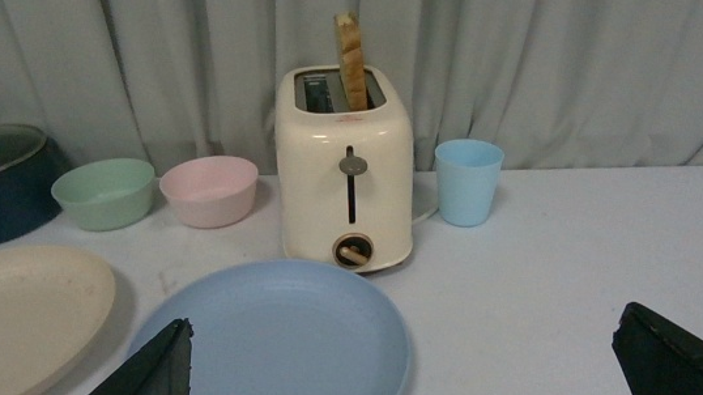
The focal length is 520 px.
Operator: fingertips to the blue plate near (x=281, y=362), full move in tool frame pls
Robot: left by 5.7 cm / down by 25.8 cm / forward by 23.0 cm
